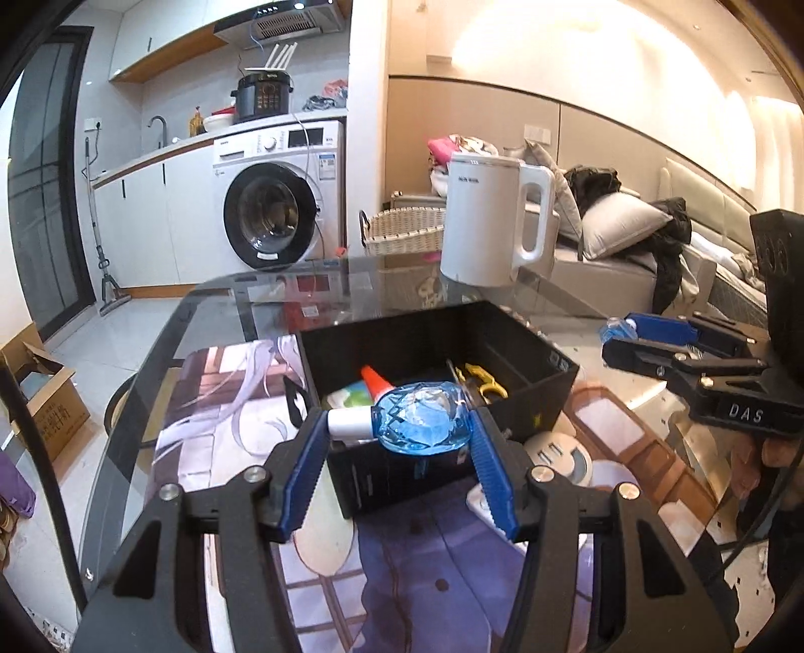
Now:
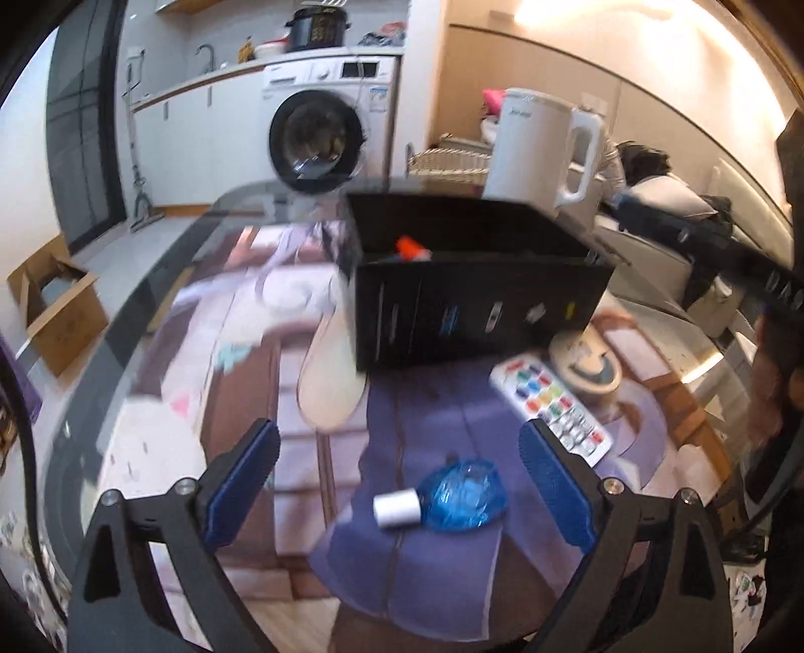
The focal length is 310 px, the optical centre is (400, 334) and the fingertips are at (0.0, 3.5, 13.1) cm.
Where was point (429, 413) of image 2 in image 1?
[415, 546]
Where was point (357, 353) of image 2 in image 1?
[341, 508]
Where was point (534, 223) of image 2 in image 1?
[495, 321]
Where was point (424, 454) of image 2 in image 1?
[416, 584]
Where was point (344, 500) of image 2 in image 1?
[356, 631]
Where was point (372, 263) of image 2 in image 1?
[339, 448]
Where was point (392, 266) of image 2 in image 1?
[359, 448]
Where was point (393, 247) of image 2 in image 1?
[358, 376]
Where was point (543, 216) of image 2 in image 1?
[503, 312]
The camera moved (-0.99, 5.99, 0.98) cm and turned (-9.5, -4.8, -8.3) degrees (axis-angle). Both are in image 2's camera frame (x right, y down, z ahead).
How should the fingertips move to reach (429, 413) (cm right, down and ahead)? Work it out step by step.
Same point in image 1: (415, 546)
Lens distortion: too large to triangulate
Depth: about 16.4 cm
Right of the camera = (x - centre x) * depth / focal length = (429 - 400) * 16.4 / 310 = 1.5 cm
Down from the camera = (y - centre y) * depth / focal length = (413 - 334) * 16.4 / 310 = 4.2 cm
Offset = (right, down, depth) - fingertips = (1.5, 4.2, 16.4) - (0.0, 3.5, 13.1) = (1.5, 0.7, 3.3) cm
Between the fingers? no
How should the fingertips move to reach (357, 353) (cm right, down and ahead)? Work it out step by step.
Same point in image 1: (341, 508)
Lens distortion: too large to triangulate
Depth: about 17.0 cm
Right of the camera = (x - centre x) * depth / focal length = (357 - 400) * 17.0 / 310 = -2.4 cm
Down from the camera = (y - centre y) * depth / focal length = (353 - 334) * 17.0 / 310 = 1.0 cm
Offset = (right, down, depth) - fingertips = (-2.4, 1.0, 17.0) - (0.0, 3.5, 13.1) = (-2.4, -2.5, 3.9) cm
Between the fingers? no
